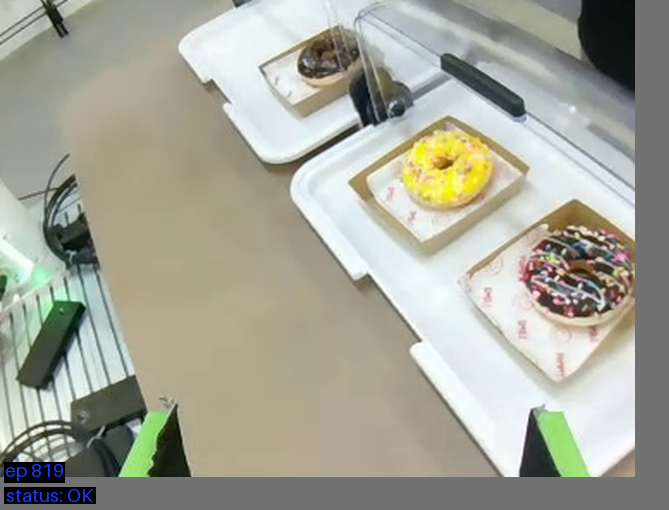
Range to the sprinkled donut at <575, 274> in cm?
48.5

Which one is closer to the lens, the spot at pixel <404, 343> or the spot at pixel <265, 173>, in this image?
spot at pixel <404, 343>

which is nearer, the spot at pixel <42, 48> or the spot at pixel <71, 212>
spot at pixel <71, 212>

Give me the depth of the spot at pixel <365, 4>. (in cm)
61.4

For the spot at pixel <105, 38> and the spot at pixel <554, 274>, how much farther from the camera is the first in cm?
286.6

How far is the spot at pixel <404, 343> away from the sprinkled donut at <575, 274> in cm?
16.2

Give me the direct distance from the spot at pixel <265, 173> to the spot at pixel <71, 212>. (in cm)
49.5

